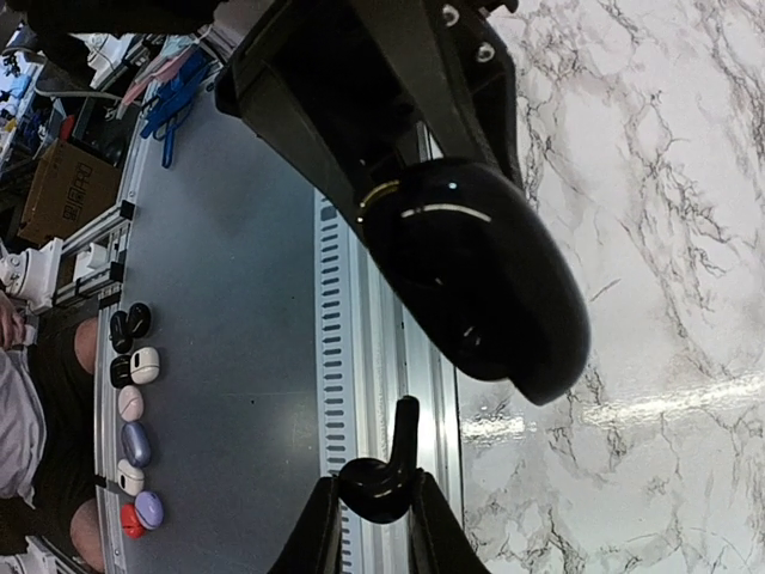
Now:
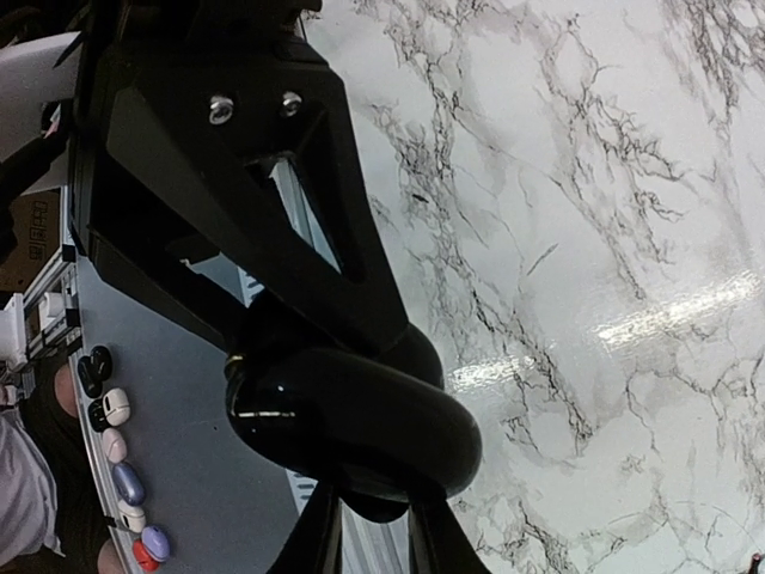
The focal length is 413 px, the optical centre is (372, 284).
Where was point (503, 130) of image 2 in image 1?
[586, 177]
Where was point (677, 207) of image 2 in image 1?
[721, 265]
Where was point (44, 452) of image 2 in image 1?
[43, 400]
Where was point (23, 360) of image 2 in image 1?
[47, 304]
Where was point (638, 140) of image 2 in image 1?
[697, 204]
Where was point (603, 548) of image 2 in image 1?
[618, 565]
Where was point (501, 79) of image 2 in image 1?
[590, 133]
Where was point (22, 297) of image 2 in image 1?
[62, 243]
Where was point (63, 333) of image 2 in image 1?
[101, 285]
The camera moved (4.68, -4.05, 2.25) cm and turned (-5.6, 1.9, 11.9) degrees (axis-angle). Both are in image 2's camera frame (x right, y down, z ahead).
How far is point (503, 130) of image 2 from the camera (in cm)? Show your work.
Same point in image 1: (586, 177)
Lens distortion: too large to triangulate
Depth ≈ 26.6 cm
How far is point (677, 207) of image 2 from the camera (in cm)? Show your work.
Same point in image 1: (721, 265)
Lens distortion: too large to triangulate
Depth ≈ 21.0 cm
